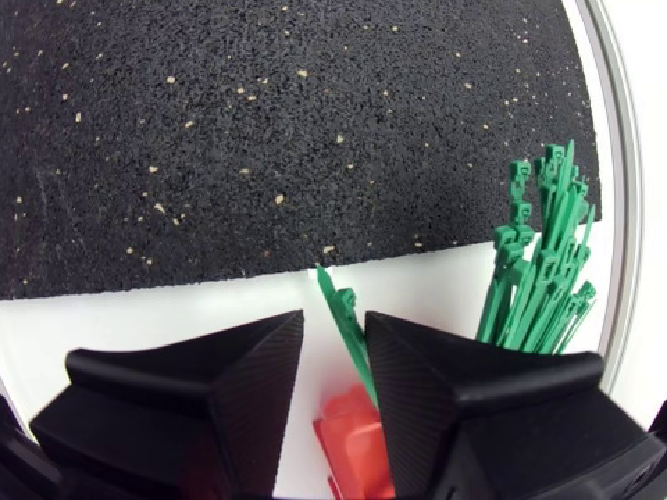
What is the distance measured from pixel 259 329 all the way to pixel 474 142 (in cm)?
18.6

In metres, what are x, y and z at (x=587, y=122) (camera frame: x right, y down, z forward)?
(0.265, -0.129, 0.231)

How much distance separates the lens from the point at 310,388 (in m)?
0.20

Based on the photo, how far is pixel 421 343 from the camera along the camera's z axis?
0.07 meters

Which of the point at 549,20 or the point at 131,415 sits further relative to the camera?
the point at 549,20

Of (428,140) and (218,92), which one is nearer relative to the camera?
(218,92)

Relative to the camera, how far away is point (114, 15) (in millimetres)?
114

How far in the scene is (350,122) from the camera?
0.543 ft

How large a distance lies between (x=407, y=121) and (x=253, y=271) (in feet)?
0.41

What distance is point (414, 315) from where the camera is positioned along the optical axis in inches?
8.18

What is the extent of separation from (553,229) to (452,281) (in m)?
0.10

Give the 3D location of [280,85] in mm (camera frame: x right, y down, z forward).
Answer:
(-29, -88, 152)

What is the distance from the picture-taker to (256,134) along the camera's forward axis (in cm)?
15.3

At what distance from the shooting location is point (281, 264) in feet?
0.55

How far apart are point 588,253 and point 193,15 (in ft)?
0.82

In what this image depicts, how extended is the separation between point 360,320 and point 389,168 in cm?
9.5

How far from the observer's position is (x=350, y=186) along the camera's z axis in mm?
171

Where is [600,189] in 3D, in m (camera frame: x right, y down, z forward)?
(0.289, -0.061, 0.246)

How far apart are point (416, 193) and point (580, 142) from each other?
0.21 m

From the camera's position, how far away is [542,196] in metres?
0.12

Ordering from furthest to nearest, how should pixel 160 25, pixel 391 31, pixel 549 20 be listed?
pixel 549 20 > pixel 391 31 > pixel 160 25

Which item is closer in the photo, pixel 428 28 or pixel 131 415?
pixel 131 415

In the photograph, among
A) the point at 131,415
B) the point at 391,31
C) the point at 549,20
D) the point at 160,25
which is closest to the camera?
the point at 131,415
